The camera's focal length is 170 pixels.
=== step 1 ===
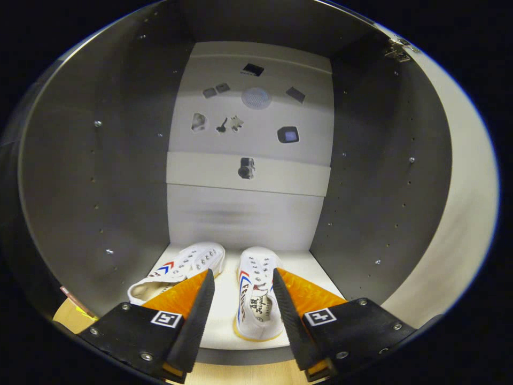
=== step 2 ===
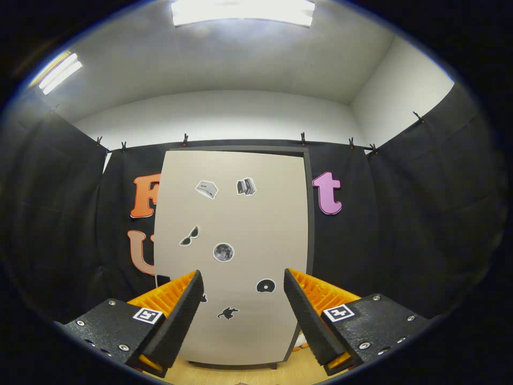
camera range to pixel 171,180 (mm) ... 373
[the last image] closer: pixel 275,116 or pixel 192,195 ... pixel 192,195
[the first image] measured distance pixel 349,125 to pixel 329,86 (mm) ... 152
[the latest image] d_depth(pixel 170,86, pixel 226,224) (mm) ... 998
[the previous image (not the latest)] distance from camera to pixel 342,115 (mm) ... 308
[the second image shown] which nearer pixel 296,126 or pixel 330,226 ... pixel 330,226
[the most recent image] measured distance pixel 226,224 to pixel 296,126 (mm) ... 1369
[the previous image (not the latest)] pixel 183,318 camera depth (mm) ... 64
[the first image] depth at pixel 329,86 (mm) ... 324
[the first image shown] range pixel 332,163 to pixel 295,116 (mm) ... 140
